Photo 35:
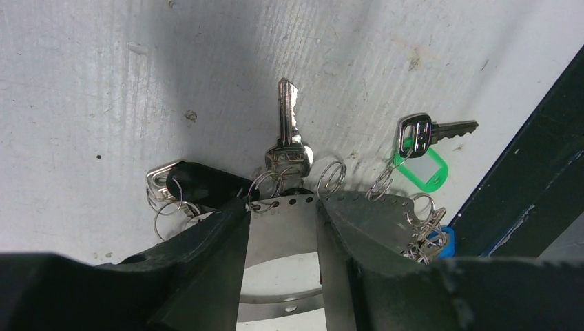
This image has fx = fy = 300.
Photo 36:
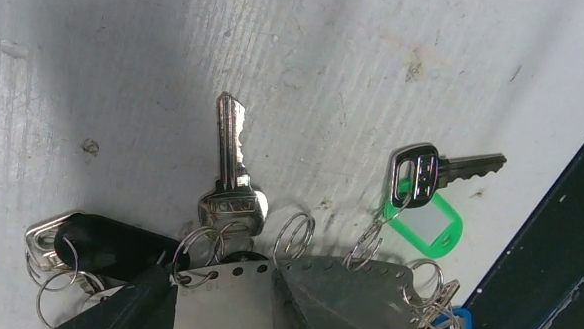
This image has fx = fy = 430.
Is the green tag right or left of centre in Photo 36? right
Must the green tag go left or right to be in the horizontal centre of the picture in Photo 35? left
